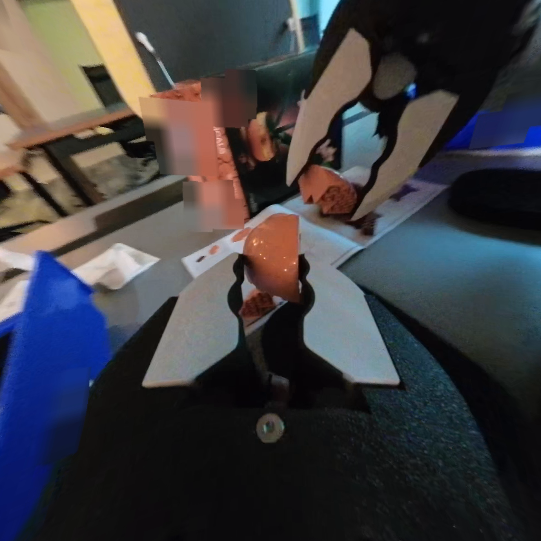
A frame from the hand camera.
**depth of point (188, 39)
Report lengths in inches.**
13.1 in.

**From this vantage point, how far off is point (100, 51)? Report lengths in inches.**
11.6 in.

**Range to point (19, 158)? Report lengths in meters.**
1.228 m.

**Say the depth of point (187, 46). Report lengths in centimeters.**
33.5 cm.

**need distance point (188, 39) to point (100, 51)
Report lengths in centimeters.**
12.1 cm.

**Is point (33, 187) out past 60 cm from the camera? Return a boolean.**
True

